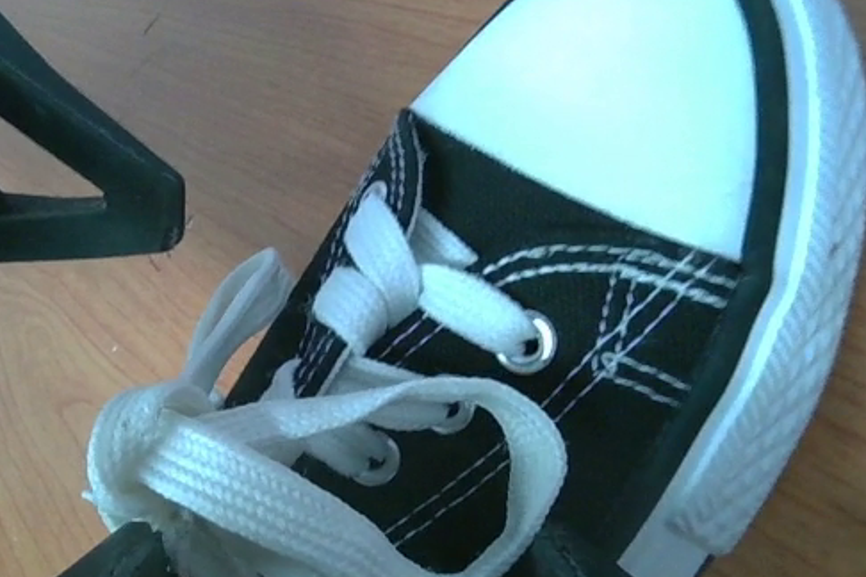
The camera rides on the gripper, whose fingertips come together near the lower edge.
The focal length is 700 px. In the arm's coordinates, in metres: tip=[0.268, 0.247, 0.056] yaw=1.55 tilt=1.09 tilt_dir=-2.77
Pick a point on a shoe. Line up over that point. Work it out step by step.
Shoe: pixel (567, 314)
Spot straight below the gripper: (343, 561)
Offset right in the picture ≈ 0.032 m
Offset up in the picture ≈ 0.034 m
Picture right, in the arm's axes = (cos(yaw), sin(yaw)) = (cos(1.55), sin(1.55)) = (0.021, 1.000)
Picture up, in the arm's axes = (-sin(yaw), cos(yaw)) = (-1.000, 0.021)
Move = offset right · picture right + offset up · picture up = 0.032 · (0.021, 1.000) + 0.034 · (-1.000, 0.021) = (-0.033, 0.033) m
Target = tip + move = (0.268, 0.247) + (-0.033, 0.033) = (0.235, 0.280) m
Distance to move = √((-0.033)² + 0.033²) = 0.047 m
Lined up before moving (within 0.02 m)? 0.047 ≥ 0.02, so no
